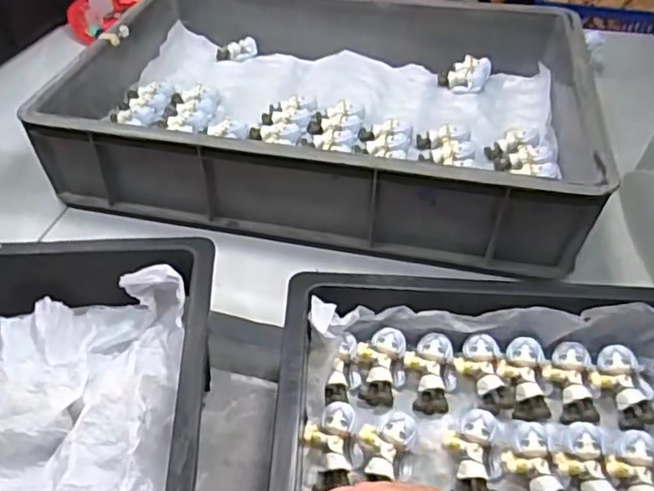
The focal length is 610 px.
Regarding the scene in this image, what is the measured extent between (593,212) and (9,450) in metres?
0.521

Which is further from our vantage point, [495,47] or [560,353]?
[495,47]

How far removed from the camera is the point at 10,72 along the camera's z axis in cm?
91.6

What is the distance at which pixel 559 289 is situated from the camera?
48.2cm

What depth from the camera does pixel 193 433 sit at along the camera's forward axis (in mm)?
377

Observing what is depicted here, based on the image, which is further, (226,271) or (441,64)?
(441,64)

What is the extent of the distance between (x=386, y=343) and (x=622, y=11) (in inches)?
72.13

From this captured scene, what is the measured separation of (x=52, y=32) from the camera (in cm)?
102.9

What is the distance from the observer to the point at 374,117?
785 millimetres

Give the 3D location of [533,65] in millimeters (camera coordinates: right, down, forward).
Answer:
(279, -245, 840)

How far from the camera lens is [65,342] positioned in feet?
1.615

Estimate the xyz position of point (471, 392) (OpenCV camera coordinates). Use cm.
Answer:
(11.1, 11.3, 47.9)

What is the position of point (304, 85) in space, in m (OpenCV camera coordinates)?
(-0.032, -0.220, 0.832)

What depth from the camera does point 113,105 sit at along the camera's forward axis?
0.771 metres

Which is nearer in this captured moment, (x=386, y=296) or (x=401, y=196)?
(x=386, y=296)

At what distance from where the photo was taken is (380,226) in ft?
2.001

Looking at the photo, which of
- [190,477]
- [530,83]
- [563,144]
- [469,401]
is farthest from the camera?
[530,83]

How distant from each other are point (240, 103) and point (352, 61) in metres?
0.175

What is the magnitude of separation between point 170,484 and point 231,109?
21.90 inches

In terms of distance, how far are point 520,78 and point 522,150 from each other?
0.193m

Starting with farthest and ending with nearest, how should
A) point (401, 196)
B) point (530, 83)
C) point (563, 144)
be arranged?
point (530, 83)
point (563, 144)
point (401, 196)

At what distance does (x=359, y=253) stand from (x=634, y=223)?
0.962 ft

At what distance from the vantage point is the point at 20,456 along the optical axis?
0.440 metres
